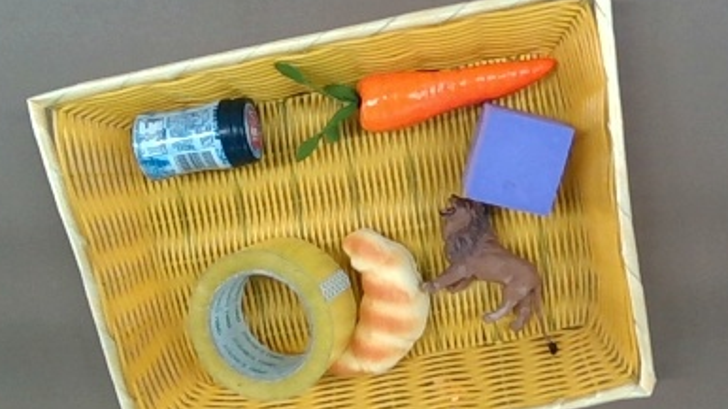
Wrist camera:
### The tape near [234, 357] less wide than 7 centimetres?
no

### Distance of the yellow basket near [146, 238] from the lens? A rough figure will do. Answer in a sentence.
The distance between the camera and the yellow basket near [146, 238] comes out to 56 centimetres.

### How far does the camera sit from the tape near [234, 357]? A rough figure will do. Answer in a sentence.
From the viewpoint of this photo, the tape near [234, 357] is 53 centimetres away.

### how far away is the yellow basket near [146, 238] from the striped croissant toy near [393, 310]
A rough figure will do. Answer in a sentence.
The distance from the striped croissant toy near [393, 310] to the yellow basket near [146, 238] is 20 centimetres.

